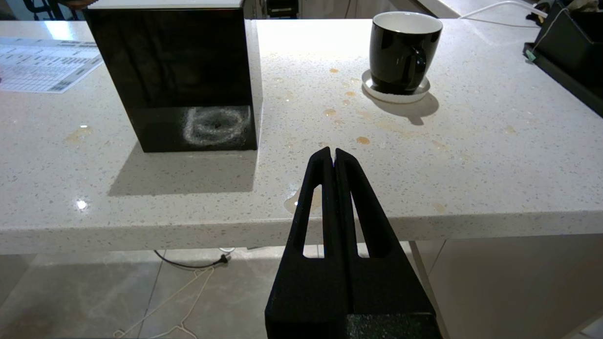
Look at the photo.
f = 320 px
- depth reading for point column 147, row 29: 28.4 centimeters
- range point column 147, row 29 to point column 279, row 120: 19.3 centimeters
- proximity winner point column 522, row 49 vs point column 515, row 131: point column 515, row 131
